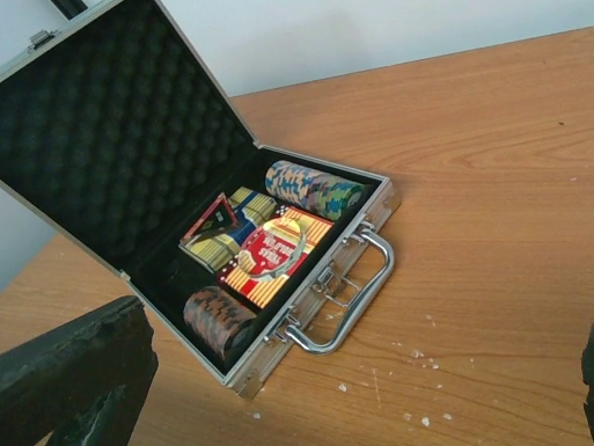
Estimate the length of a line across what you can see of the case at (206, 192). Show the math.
Actual span ≈ 34.1 cm
Edges: (33, 37), (354, 325)
Span in the image = √((354 − 33)² + (325 − 37)²) = 431 px
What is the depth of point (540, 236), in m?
0.330
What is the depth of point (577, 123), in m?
0.395
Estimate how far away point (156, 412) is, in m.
0.360
